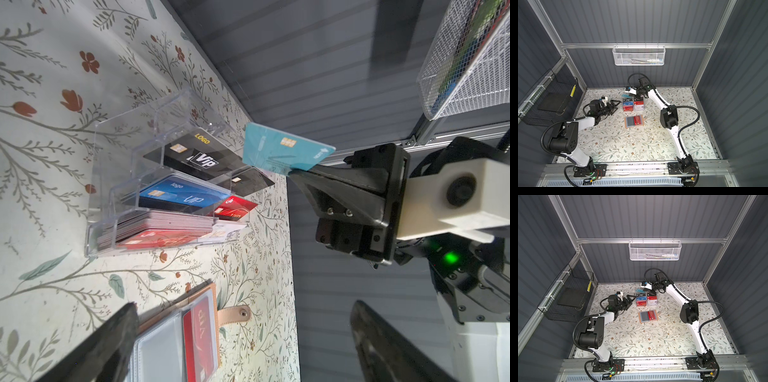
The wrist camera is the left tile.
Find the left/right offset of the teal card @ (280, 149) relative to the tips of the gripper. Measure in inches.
Right 1 in.
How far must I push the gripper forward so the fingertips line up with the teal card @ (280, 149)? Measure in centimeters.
Approximately 8 cm.
